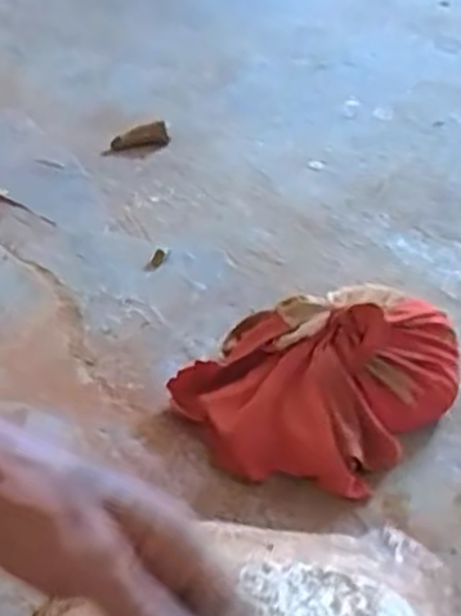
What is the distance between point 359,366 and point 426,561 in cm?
19.8

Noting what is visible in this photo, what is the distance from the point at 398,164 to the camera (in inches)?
45.07

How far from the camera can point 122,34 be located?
61.67 inches

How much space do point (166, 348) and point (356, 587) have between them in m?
0.35

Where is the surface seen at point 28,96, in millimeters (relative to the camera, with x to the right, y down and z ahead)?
(-324, -341, 1233)

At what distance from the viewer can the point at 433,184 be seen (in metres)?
1.11

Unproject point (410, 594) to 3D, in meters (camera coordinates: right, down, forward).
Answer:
(0.105, 0.171, 0.502)

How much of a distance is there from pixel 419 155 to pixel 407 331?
0.51 meters

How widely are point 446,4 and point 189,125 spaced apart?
781 mm

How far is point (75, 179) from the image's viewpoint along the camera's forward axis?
104.1 centimetres

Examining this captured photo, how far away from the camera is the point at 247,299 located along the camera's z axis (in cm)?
87.1

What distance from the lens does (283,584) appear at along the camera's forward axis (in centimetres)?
46.9

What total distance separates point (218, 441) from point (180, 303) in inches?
8.42

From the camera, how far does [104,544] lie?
0.30 metres

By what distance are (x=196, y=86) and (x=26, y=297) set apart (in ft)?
2.15

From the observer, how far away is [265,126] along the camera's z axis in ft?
4.07

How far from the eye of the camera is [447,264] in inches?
38.14

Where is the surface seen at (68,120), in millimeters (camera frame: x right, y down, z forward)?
(-246, -286, 1176)
